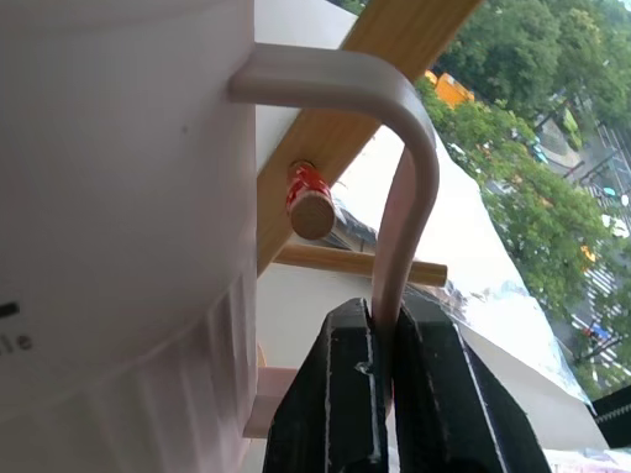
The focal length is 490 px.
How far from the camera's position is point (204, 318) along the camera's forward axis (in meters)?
0.082

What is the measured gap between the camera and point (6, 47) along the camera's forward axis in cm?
5.1

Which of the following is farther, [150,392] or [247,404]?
[247,404]

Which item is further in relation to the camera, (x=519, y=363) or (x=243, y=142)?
(x=519, y=363)

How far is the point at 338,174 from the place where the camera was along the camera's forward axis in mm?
138

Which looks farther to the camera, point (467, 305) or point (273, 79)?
point (467, 305)

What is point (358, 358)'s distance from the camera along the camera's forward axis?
0.072m

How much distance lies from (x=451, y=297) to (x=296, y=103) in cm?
34.3

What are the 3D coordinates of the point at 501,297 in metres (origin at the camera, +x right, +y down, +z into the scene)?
(0.159, 0.052, 0.410)

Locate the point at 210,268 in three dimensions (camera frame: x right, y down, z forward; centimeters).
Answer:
(-1.7, 0.5, 7.9)

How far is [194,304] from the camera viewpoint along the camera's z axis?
0.258ft

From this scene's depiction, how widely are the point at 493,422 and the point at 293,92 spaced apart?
5.1cm

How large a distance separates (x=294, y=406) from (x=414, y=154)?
0.039m

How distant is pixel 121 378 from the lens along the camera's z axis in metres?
0.074

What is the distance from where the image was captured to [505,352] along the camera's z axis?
0.416 meters

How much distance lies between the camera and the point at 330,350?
75 millimetres

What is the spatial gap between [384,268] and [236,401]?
0.045 m
